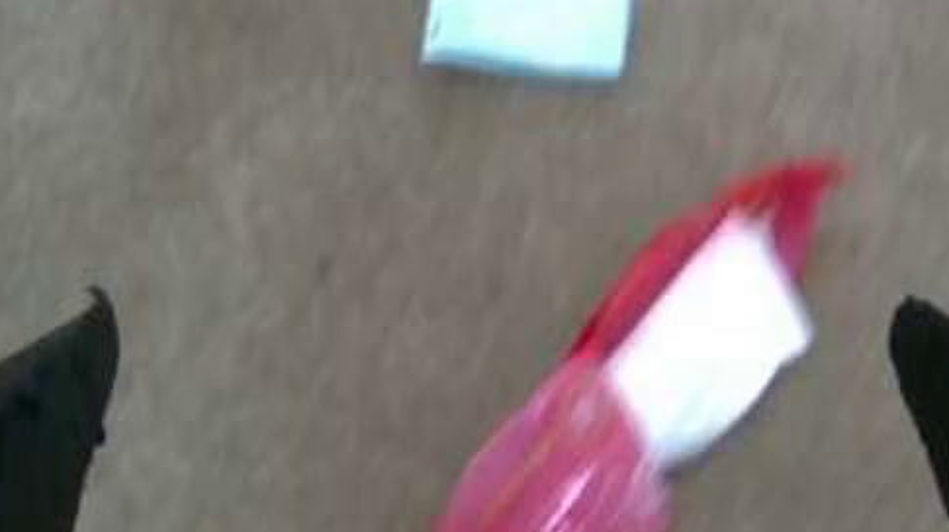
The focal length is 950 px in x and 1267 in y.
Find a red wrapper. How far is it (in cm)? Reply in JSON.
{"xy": [558, 501], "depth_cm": 31.2}
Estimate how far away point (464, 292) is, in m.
0.39
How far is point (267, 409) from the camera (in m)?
0.39
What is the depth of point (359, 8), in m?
0.46
